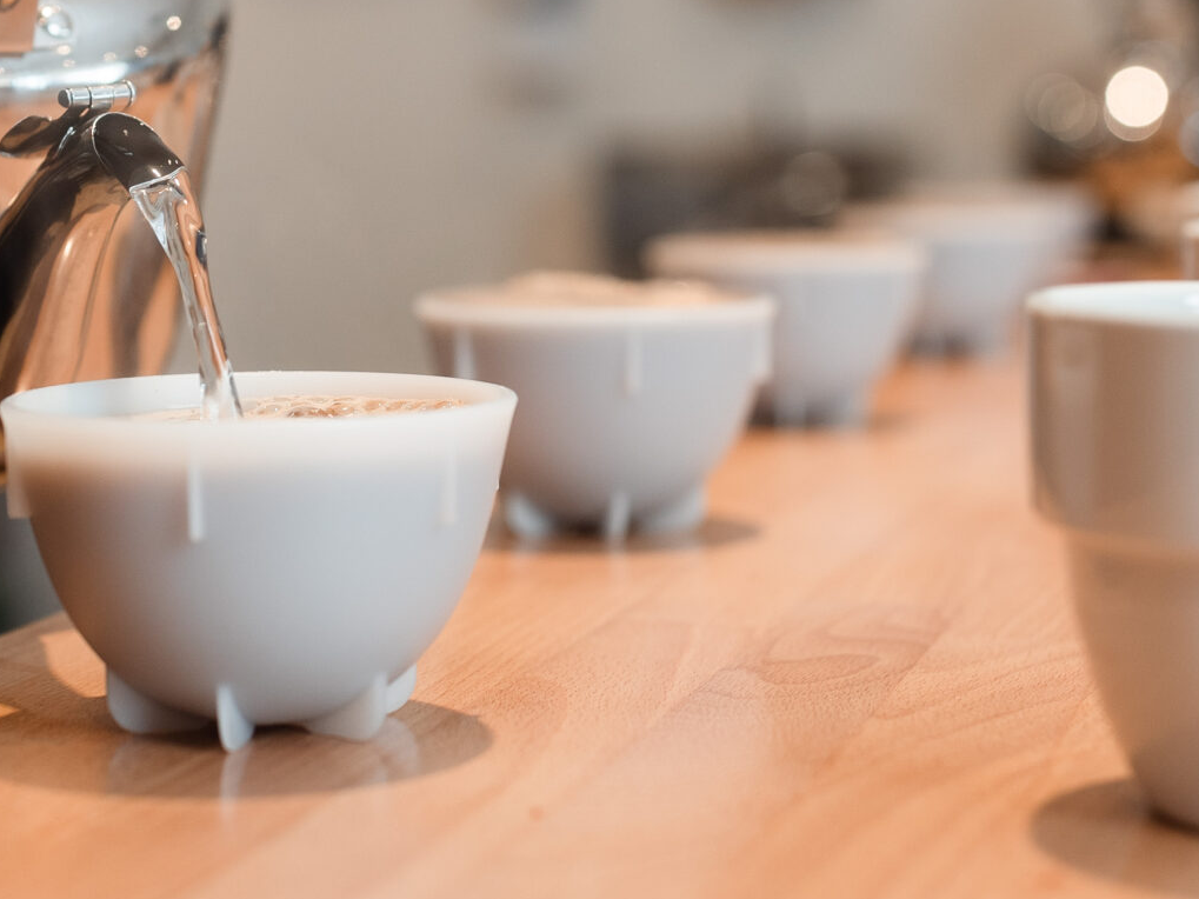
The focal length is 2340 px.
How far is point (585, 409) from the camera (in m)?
0.740
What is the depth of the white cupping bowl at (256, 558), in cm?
50.8
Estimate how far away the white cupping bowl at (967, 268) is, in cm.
127.1
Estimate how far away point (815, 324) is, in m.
0.994
